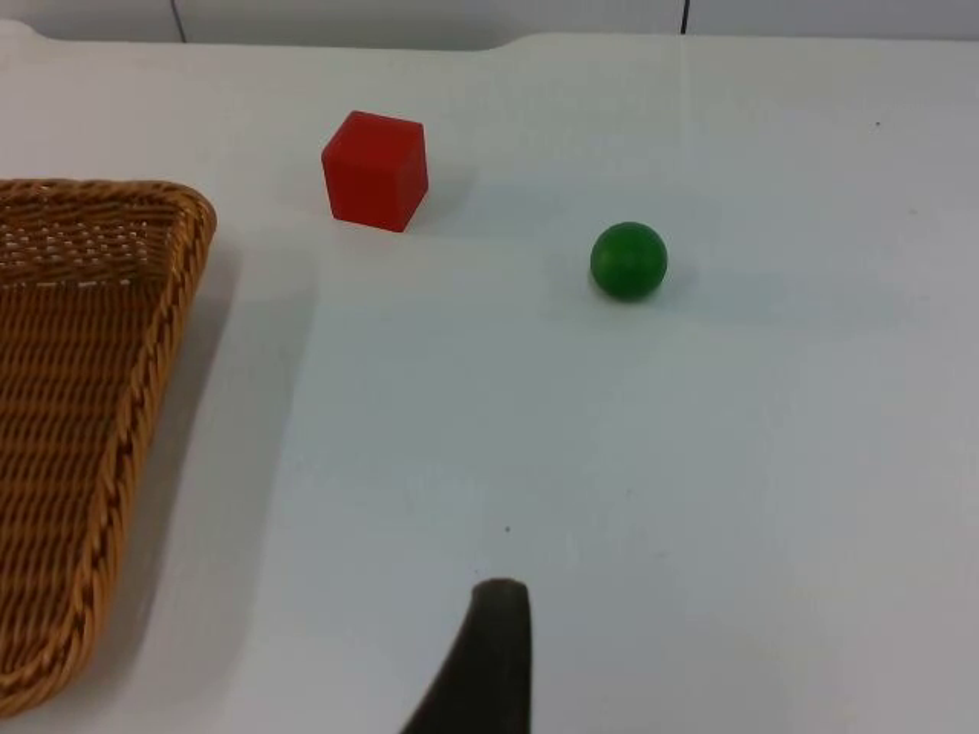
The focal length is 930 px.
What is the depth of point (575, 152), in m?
0.631
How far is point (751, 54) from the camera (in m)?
0.703
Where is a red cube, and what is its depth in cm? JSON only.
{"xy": [374, 172], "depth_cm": 54.9}
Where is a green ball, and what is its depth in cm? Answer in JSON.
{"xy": [630, 262], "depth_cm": 51.3}
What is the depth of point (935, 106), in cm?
65.4
